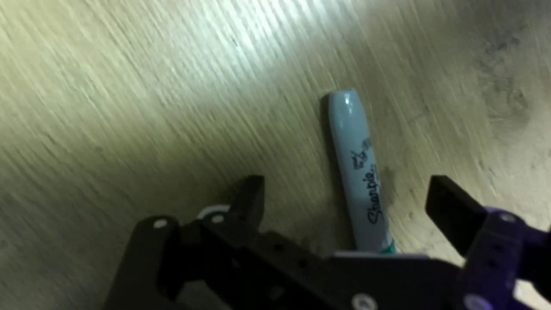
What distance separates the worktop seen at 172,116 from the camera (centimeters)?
13.9 centimeters
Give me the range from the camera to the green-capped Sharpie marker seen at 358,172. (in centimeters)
15.7 centimeters
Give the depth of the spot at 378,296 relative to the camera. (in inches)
2.9 inches
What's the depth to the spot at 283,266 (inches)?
3.3 inches
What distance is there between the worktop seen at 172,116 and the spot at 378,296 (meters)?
0.108 meters
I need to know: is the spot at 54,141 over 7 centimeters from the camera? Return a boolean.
True
